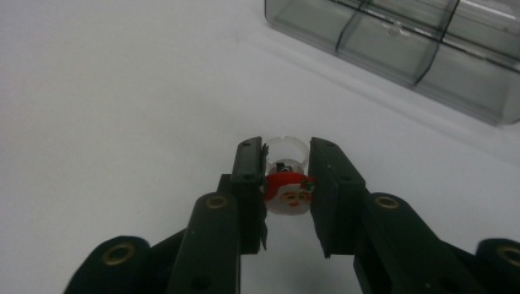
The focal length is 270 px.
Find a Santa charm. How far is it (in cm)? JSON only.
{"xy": [290, 186], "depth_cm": 8.7}
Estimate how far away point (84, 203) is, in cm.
15.3
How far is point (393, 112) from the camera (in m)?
0.183
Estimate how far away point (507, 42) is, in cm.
21.1
